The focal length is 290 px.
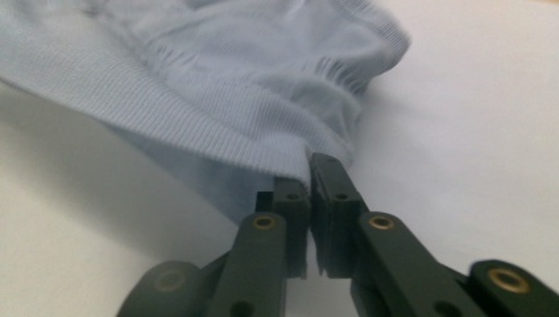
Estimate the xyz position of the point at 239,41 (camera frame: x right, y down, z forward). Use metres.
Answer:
(-0.028, -0.083, 0.203)

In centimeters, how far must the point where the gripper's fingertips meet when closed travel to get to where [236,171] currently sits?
4.6

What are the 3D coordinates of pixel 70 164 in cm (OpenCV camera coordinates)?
(-12.4, 0.4, 17.0)

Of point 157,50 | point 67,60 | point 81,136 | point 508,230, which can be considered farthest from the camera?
point 157,50

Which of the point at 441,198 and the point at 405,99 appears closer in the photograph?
the point at 441,198

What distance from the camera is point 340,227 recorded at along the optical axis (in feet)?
0.250

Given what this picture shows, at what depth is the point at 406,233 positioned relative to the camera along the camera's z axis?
0.065m

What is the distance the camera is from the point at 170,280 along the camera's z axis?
57mm

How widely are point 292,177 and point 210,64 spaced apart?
0.433 ft

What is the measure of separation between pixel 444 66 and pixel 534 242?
132 millimetres

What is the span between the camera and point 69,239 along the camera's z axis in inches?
5.66

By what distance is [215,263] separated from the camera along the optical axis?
0.067 meters

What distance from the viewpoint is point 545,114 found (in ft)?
0.601

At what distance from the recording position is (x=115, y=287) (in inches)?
5.16

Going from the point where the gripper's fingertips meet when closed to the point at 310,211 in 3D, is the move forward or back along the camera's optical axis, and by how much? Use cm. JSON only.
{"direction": "back", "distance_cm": 2.1}

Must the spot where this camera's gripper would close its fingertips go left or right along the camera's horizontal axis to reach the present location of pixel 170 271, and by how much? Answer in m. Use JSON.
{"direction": "left", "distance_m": 0.031}

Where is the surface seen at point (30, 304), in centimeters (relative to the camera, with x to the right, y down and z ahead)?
(-11.1, 6.5, 12.8)

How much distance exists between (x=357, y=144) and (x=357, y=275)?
4.34 inches

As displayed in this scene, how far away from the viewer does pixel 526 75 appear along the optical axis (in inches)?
8.05

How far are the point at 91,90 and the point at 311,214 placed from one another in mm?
91

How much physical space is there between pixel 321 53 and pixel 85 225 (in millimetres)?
161

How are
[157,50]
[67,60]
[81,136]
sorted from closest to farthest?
1. [67,60]
2. [81,136]
3. [157,50]

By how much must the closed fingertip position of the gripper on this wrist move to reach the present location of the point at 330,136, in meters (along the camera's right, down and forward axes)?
(0.015, -0.017, 0.023)

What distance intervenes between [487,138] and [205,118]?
0.170 meters

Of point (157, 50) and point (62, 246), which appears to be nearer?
point (62, 246)

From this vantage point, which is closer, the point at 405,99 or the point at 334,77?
the point at 334,77

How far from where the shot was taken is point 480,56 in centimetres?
21.8
